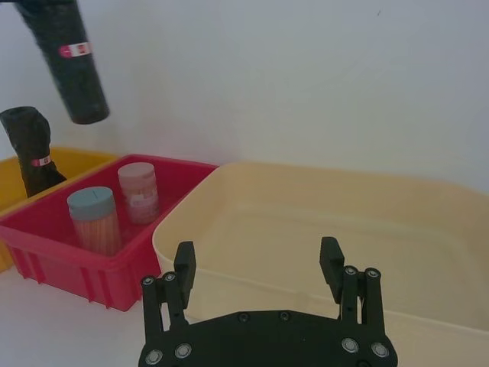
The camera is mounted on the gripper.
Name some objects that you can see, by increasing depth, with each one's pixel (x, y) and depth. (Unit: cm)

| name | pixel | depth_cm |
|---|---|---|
| red plastic bin | [40, 238] | 29.7 |
| jar with blue lid | [92, 210] | 33.5 |
| black wrapped bottle | [28, 132] | 40.4 |
| jar with pink lid | [137, 180] | 40.7 |
| beige plastic bin | [256, 230] | 42.7 |
| yellow plastic bin | [72, 164] | 53.6 |

